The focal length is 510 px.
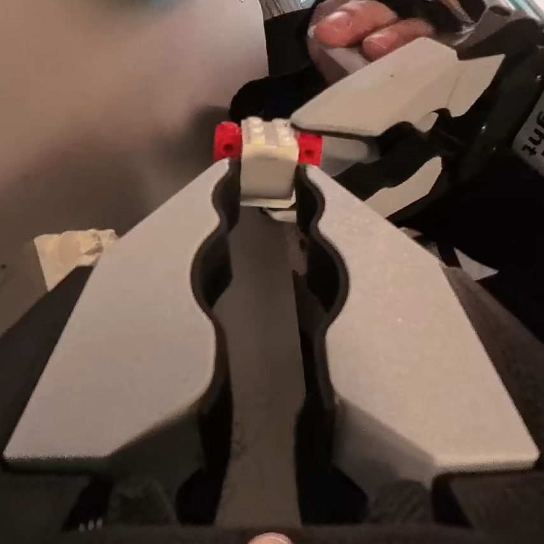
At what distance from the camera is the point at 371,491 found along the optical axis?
7.8 cm

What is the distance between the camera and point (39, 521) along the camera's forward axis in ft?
0.200

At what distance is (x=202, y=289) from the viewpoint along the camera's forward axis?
9.5 cm

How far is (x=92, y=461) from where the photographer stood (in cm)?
6.7

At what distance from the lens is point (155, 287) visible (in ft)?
0.299

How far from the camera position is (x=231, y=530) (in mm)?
56

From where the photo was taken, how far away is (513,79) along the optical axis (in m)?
0.204

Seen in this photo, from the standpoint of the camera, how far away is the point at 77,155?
17.6 cm

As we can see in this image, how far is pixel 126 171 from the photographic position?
200 mm
